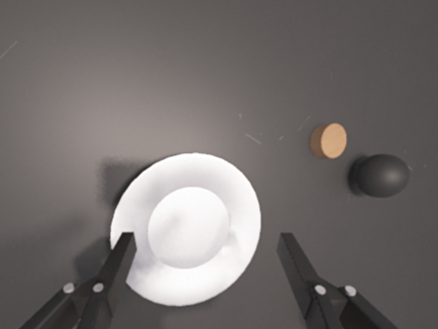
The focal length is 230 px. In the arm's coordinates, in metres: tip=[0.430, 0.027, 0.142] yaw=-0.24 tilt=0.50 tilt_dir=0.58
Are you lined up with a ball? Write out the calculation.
Ball: at (382, 176)
Going straight down, the gripper lands at: (171, 207)
Offset right in the image ≈ 0.287 m
Offset up in the image ≈ 0.033 m
Image right, in the arm's axes = (cos(yaw), sin(yaw)) = (cos(-0.24), sin(-0.24)) = (0.971, -0.238)
Image up, in the arm's axes = (-sin(yaw), cos(yaw)) = (0.238, 0.971)
Move = offset right × image right + offset up × image up = 0.287 × (0.971, -0.238) + 0.033 × (0.238, 0.971) = (0.287, -0.036) m
New position = tip + move = (0.430, 0.027) + (0.287, -0.036) = (0.717, -0.009) m
Length of the move = √(0.287² + (-0.036)²) = 0.289 m
Lined up (within 0.02 m)? 0.289 ≥ 0.02, so no
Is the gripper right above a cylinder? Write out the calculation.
Cylinder: at (328, 140)
Going straight down, the gripper lands at: (171, 207)
Offset right in the image ≈ 0.219 m
Offset up in the image ≈ 0.081 m
Image right, in the arm's axes = (cos(yaw), sin(yaw)) = (cos(-0.24), sin(-0.24)) = (0.971, -0.238)
Image up, in the arm's axes = (-sin(yaw), cos(yaw)) = (0.238, 0.971)
Move = offset right × image right + offset up × image up = 0.219 × (0.971, -0.238) + 0.081 × (0.238, 0.971) = (0.232, 0.027) m
New position = tip + move = (0.430, 0.027) + (0.232, 0.027) = (0.662, 0.054) m
Length of the move = √(0.232² + 0.027²) = 0.234 m
Lined up (within 0.02 m)? 0.234 ≥ 0.02, so no
